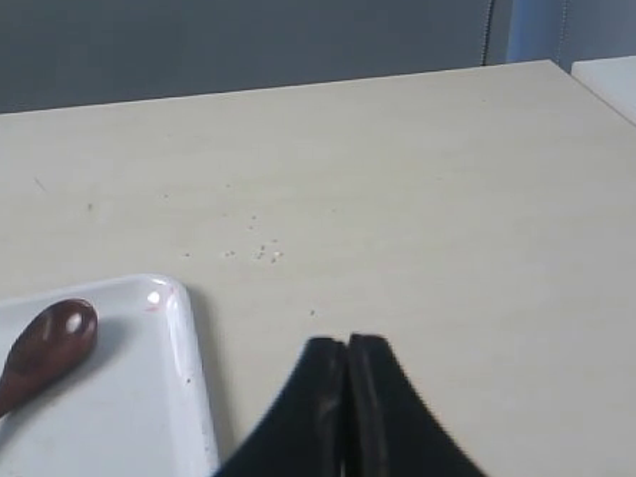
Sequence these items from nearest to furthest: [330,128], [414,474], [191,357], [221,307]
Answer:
[414,474]
[191,357]
[221,307]
[330,128]

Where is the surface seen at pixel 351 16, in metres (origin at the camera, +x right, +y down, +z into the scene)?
(0.044, -0.292, 0.912)

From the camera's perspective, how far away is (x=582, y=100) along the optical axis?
2.046 ft

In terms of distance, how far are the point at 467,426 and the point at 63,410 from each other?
196 millimetres

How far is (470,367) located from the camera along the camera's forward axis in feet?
1.219

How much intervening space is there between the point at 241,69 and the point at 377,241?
1.717ft

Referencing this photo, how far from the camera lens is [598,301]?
1.335 ft

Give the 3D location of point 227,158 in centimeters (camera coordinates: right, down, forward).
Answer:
(-7.2, -6.4, 56.4)

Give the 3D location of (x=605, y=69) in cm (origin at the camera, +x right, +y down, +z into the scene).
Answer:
(27.7, -16.3, 66.5)

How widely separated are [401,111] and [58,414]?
0.387 metres

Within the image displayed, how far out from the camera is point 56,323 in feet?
1.268

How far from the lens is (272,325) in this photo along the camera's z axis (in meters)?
0.403

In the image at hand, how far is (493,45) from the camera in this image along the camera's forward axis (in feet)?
3.216

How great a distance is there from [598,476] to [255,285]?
0.214 meters

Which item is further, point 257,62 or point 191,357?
point 257,62

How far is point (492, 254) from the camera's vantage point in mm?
448

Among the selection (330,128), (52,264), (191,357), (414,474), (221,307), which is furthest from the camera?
(330,128)

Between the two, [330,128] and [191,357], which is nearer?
[191,357]

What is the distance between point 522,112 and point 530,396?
0.327 meters

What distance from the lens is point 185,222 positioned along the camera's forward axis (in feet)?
1.612

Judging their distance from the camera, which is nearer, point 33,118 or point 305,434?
point 305,434

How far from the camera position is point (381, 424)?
0.288 feet

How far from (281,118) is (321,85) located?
3.05 inches
